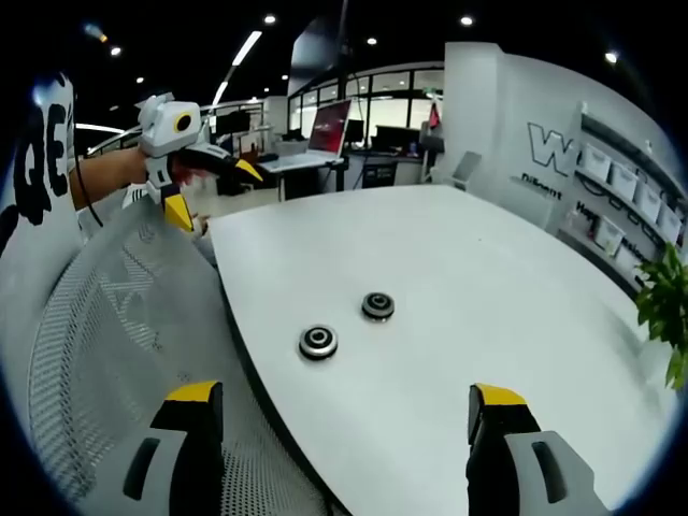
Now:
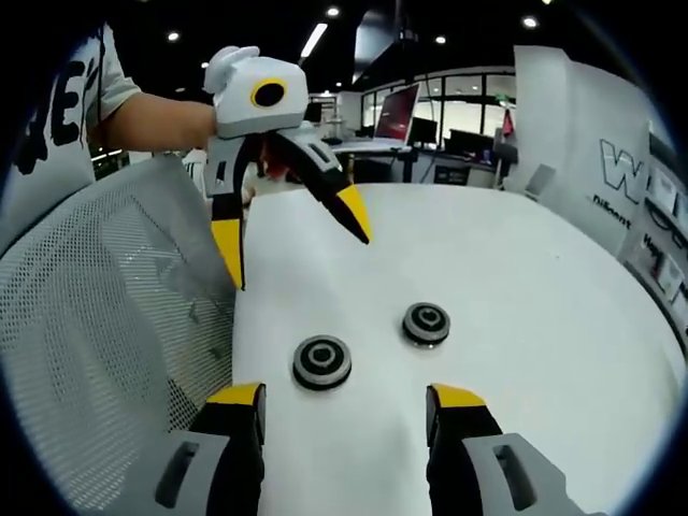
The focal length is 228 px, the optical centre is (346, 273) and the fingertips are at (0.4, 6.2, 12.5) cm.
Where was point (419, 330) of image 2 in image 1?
[374, 310]
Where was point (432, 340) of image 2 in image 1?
[384, 315]
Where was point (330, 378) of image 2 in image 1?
[327, 350]
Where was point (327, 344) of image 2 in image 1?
[320, 329]
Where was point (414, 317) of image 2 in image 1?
[369, 302]
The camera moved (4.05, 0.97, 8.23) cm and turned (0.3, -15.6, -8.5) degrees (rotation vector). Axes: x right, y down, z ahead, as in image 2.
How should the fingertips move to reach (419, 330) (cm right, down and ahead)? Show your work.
Match in image 1: (374, 310)
Lens distortion: too large to triangulate
Depth ≈ 17.7 cm
Right of the camera ≈ 6.0 cm
Down from the camera ≈ 4.7 cm
Offset = (right, down, depth) - fingertips = (6.0, 4.7, 17.7) - (0.4, 6.2, 12.5) = (5.6, -1.5, 5.2) cm
Between the fingers? no
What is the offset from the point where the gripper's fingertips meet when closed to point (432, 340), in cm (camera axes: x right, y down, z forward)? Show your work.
Match in image 1: (384, 315)
Lens distortion: too large to triangulate
Depth ≈ 17.2 cm
Right of the camera ≈ 7.1 cm
Down from the camera ≈ 5.5 cm
Offset = (right, down, depth) - fingertips = (7.1, 5.5, 17.2) - (0.4, 6.2, 12.5) = (6.7, -0.7, 4.7) cm
Between the fingers? no
